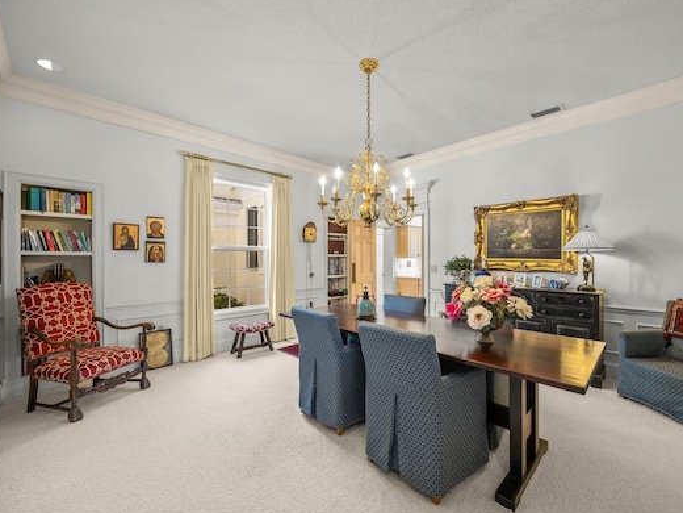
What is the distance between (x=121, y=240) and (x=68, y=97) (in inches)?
58.1

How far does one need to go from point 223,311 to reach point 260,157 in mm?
2286

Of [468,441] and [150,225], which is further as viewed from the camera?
[150,225]

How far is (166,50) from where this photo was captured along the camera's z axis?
2864mm

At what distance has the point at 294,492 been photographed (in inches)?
79.9

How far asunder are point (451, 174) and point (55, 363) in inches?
196

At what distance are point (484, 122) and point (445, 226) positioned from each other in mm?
1600

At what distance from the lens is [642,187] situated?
3.30m

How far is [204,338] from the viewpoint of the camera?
4.63 metres

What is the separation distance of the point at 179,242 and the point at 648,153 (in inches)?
212

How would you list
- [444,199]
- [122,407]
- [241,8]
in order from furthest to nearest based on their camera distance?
[444,199] → [122,407] → [241,8]

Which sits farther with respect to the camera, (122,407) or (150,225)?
(150,225)

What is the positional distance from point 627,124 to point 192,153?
16.5 ft

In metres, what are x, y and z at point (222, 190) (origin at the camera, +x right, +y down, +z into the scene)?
(-1.71, -0.98, 5.22)

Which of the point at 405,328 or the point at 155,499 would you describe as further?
the point at 405,328

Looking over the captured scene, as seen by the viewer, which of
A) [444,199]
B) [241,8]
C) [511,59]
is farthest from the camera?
[444,199]

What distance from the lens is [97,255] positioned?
392cm

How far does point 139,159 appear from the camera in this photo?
4.19 meters

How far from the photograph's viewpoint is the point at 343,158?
5578 millimetres

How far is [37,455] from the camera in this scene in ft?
8.26

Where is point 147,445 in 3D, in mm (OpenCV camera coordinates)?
(-1359, 1339, 2601)

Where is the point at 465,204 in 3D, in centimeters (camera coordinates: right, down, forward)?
(183, -76, 489)

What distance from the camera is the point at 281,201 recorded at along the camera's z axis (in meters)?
5.41
